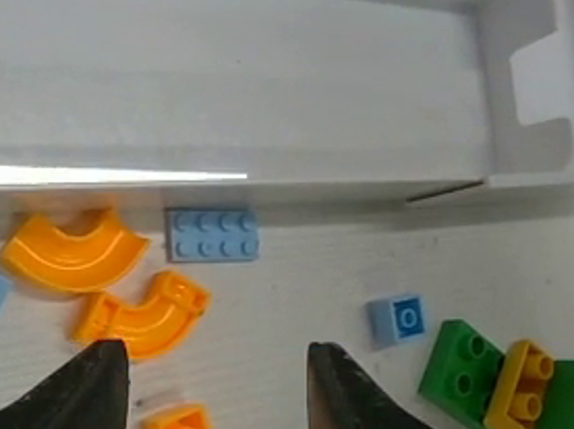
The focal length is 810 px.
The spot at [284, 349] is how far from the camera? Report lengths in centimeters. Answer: 26.8
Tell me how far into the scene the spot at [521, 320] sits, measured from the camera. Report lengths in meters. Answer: 0.337
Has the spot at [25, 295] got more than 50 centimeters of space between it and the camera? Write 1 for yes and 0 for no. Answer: 0
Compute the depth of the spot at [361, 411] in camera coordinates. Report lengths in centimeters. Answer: 10.5
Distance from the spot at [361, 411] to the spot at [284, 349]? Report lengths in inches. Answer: 6.5
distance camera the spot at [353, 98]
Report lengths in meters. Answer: 0.297
